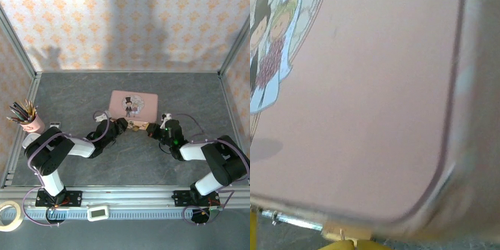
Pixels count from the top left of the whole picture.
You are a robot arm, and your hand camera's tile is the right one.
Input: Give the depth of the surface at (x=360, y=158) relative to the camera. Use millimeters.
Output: 76mm
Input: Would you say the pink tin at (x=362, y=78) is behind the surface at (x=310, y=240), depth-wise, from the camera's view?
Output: no
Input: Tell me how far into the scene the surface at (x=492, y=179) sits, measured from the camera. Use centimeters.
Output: 6.5cm
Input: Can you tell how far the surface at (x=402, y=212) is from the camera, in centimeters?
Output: 6.1cm
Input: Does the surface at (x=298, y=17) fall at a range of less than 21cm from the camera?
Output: yes
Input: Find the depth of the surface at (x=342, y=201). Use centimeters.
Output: 7.5cm
